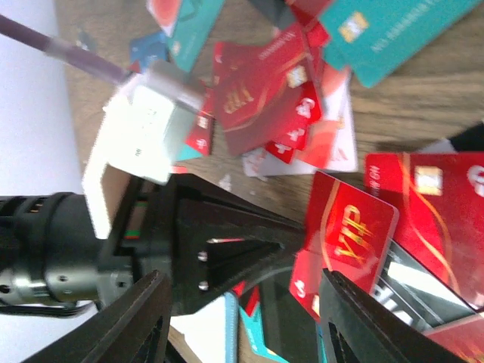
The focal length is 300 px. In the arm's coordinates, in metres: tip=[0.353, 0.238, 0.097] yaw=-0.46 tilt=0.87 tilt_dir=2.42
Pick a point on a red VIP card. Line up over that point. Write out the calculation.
Red VIP card: at (269, 97)
Where the gripper would land: (359, 230)
Offset right in the image ≈ -0.066 m
Offset up in the image ≈ 0.063 m
Image right, in the arm's axes = (cos(yaw), sin(yaw)) = (cos(-0.46), sin(-0.46)) = (0.896, -0.444)
Image up, in the arm's axes = (-sin(yaw), cos(yaw)) = (0.444, 0.896)
Move = offset right · image right + offset up · image up = -0.066 · (0.896, -0.444) + 0.063 · (0.444, 0.896) = (-0.031, 0.086) m
Goal = tip + move = (0.353, 0.238) + (-0.031, 0.086) = (0.322, 0.324) m
Length of the move = √((-0.031)² + 0.086²) = 0.091 m
Lined up before moving (within 0.02 m)? 0.091 ≥ 0.02, so no
